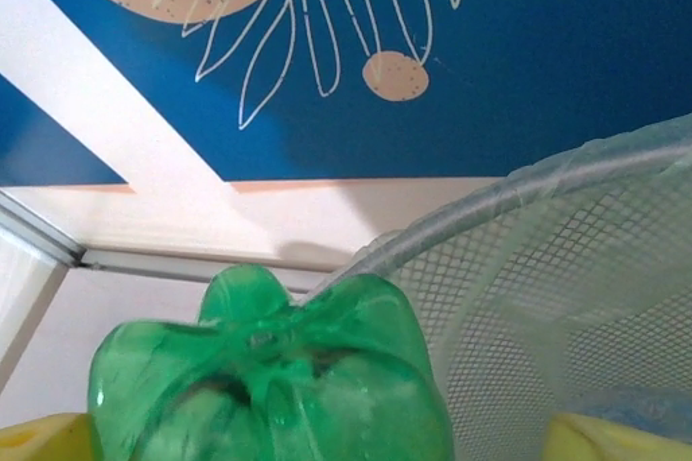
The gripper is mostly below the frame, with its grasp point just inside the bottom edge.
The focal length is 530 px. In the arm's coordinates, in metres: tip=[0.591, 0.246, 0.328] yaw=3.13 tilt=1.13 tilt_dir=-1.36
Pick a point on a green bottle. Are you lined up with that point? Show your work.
Green bottle: at (271, 446)
Spot straight below the gripper: (322, 441)
Error right in the image ≈ -0.001 m
Error up in the image ≈ -0.005 m
Image right, in the arm's axes = (cos(yaw), sin(yaw)) = (cos(3.13), sin(3.13)) = (-1.000, 0.012)
Image up, in the arm's axes = (-sin(yaw), cos(yaw)) = (-0.012, -1.000)
Move = error right × image right + error up × image up = -0.001 × (-1.000, 0.012) + (-0.005) × (-0.012, -1.000) = (0.001, 0.005) m
Target = tip + move = (0.591, 0.246) + (0.001, 0.005) = (0.592, 0.251) m
Distance to move = √(0.001² + 0.005²) = 0.005 m
Lined up (within 0.02 m)? 0.005 < 0.02, so yes
